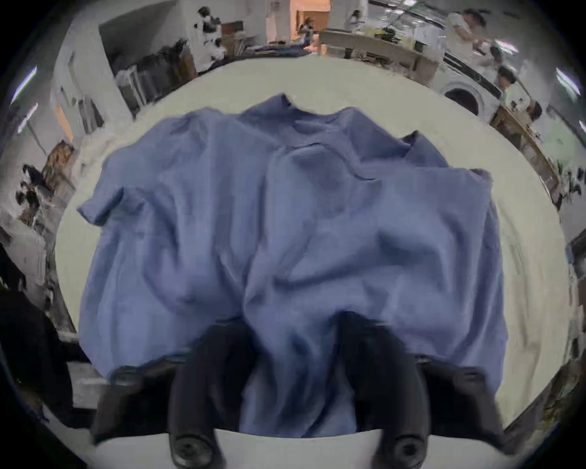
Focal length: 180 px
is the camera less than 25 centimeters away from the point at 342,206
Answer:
Yes
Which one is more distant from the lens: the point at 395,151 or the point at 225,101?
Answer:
The point at 225,101
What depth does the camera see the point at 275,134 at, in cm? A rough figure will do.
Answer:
About 20 centimeters
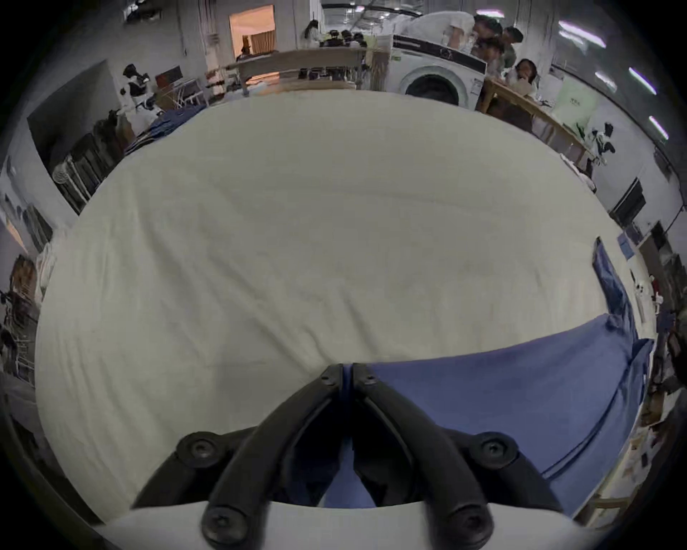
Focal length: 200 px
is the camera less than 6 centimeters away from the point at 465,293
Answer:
No
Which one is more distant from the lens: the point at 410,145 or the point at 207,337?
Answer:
The point at 410,145
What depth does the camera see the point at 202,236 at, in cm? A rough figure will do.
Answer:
About 16 centimeters
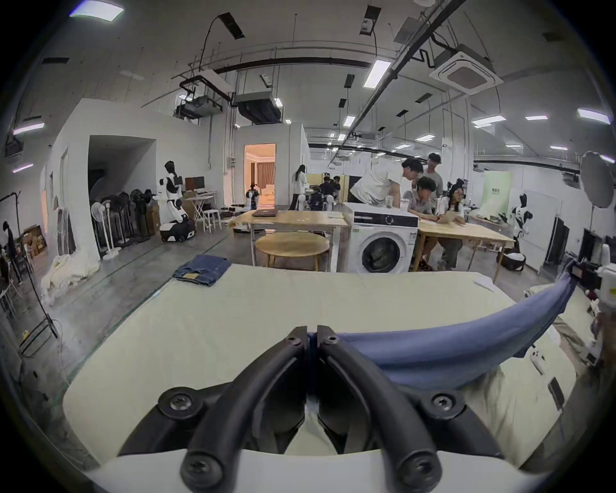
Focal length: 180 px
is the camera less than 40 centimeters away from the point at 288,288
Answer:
No
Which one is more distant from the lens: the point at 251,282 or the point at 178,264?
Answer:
The point at 178,264
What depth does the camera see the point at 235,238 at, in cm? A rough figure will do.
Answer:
About 330 centimeters
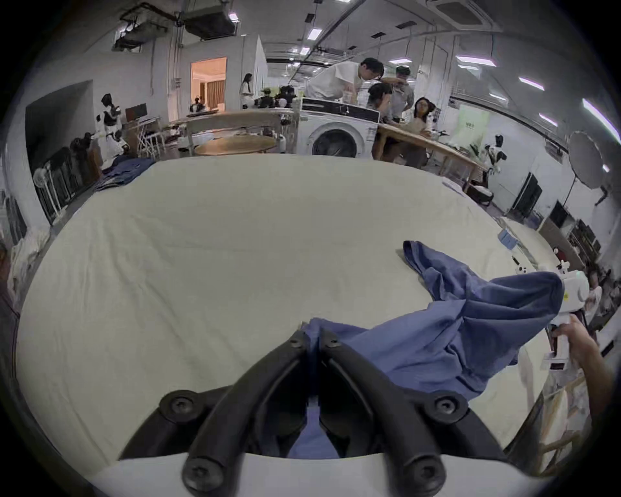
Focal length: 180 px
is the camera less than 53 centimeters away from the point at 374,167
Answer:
No
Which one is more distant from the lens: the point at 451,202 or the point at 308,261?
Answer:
The point at 451,202
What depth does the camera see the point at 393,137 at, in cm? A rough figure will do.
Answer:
About 121 centimeters
